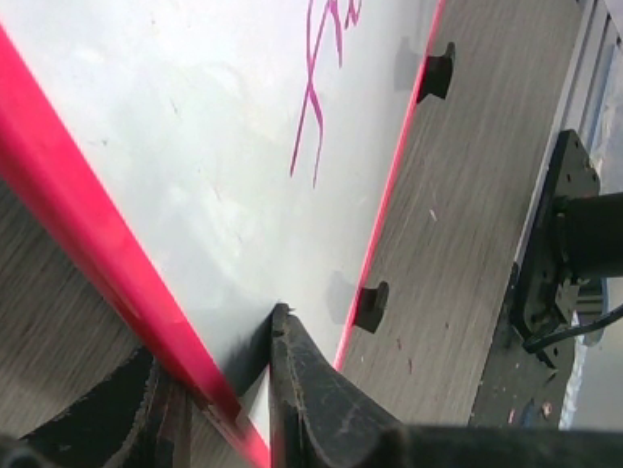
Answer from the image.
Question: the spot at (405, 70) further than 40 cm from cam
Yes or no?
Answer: no

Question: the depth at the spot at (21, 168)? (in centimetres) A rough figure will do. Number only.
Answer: 6

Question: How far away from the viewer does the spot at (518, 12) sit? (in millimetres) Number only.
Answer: 514

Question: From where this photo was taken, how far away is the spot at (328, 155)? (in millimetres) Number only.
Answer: 174

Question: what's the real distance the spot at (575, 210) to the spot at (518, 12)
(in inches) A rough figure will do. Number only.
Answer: 6

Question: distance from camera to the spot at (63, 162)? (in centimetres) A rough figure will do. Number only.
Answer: 7

